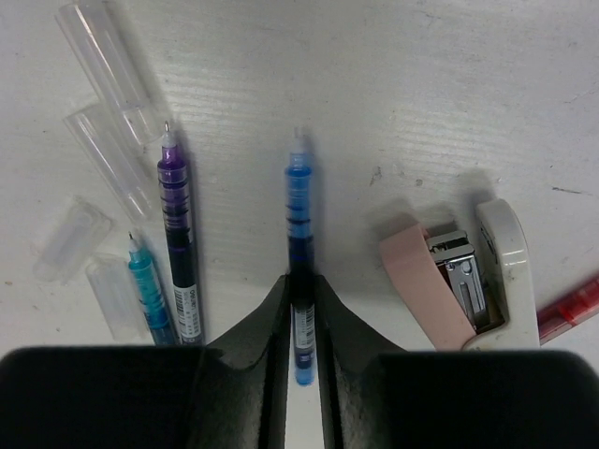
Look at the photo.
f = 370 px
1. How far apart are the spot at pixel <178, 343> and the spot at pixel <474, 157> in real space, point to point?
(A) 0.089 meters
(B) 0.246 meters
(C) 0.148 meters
C
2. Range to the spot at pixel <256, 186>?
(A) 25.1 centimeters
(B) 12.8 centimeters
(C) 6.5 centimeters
B
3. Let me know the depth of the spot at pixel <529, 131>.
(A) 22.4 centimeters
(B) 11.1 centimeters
B
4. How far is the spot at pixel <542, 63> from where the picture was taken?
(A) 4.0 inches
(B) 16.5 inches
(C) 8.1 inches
A
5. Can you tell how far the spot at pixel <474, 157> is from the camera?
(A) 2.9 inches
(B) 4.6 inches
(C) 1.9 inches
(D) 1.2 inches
B
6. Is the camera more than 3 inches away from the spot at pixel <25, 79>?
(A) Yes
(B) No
A
